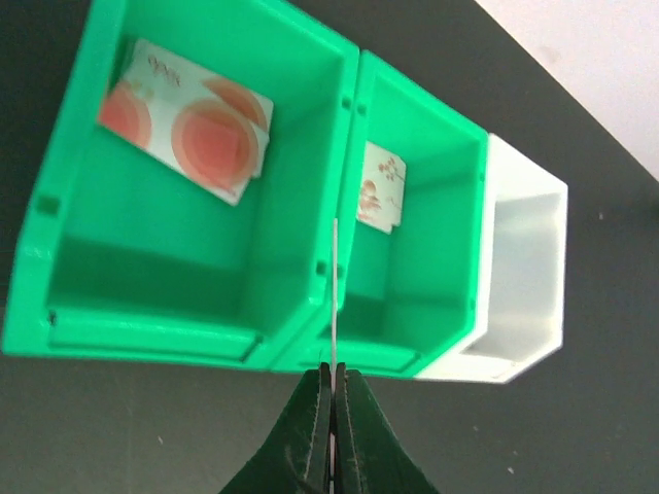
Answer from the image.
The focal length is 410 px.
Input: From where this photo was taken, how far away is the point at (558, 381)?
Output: Around 0.480 m.
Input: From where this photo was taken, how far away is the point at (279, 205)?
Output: Around 0.236 m.
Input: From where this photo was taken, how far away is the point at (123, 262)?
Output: Around 0.213 m.
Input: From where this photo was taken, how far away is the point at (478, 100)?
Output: Around 0.418 m.
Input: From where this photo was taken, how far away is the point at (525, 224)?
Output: Around 0.367 m.
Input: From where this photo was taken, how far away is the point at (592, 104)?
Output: Around 0.574 m.
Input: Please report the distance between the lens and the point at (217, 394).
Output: Around 0.241 m.
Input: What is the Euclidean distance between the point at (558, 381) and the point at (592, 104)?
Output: Around 0.392 m.
